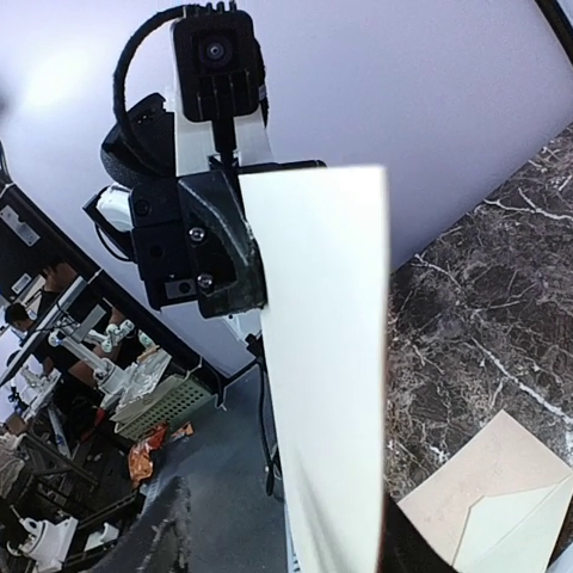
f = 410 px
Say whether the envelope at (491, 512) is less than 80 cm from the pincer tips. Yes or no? yes
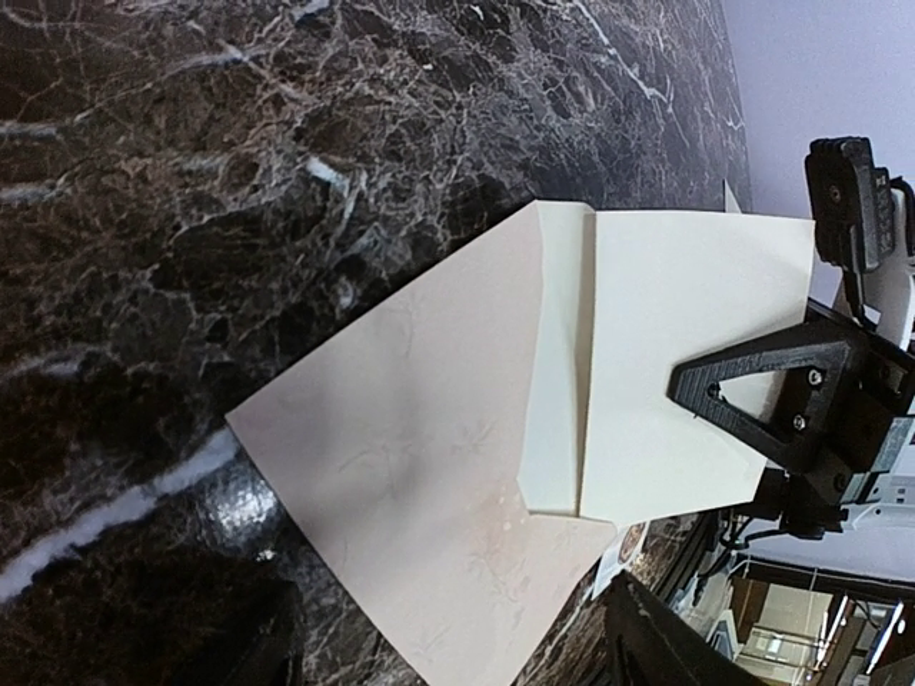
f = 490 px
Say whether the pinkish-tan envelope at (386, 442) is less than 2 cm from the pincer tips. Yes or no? no
